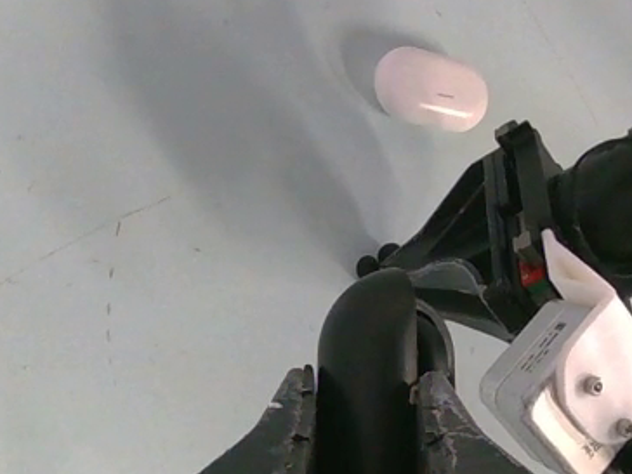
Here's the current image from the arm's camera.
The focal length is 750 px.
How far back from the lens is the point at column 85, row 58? 34.1 centimeters
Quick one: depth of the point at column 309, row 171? 37.8 centimeters
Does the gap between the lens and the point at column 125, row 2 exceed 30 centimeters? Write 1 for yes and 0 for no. 1
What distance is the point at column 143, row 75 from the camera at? 35.1 centimeters
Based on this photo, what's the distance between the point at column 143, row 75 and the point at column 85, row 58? 2.5 centimeters
